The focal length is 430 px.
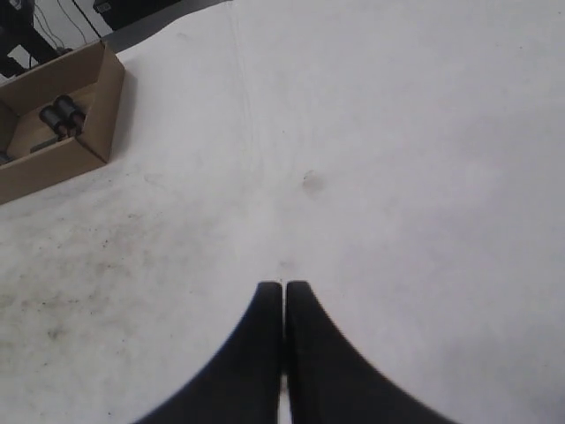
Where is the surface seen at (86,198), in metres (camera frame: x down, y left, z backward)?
(0.006, 0.172, -0.381)

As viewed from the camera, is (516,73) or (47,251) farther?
(47,251)

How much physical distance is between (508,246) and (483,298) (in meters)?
0.03

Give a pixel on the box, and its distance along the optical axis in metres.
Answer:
[53,169], 0.411 metres

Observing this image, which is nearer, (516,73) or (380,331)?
(380,331)

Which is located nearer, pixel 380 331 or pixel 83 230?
pixel 380 331

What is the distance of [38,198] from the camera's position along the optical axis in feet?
1.33

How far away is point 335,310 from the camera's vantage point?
249mm

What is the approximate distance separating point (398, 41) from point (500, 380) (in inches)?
10.38

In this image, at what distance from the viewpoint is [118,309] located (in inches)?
11.87

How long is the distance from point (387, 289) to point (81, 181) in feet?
0.96

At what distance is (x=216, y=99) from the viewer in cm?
39.9

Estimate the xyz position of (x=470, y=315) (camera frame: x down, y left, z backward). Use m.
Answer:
(0.064, -0.096, -0.224)

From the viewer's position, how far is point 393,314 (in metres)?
0.24

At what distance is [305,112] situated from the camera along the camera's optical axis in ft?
1.15

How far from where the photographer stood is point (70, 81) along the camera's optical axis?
50.6cm

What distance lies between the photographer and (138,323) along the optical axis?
0.29 metres

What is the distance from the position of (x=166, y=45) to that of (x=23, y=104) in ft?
0.63
